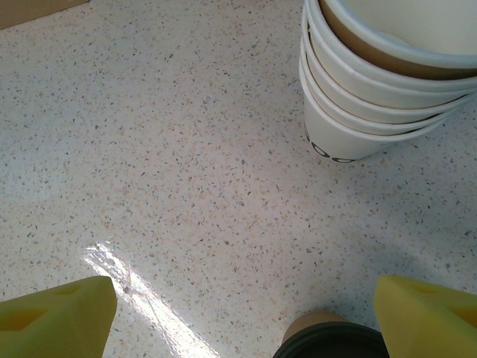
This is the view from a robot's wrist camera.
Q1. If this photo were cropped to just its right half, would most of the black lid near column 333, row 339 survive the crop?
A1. yes

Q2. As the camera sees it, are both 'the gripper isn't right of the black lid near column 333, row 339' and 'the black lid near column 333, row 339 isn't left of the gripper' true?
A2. yes

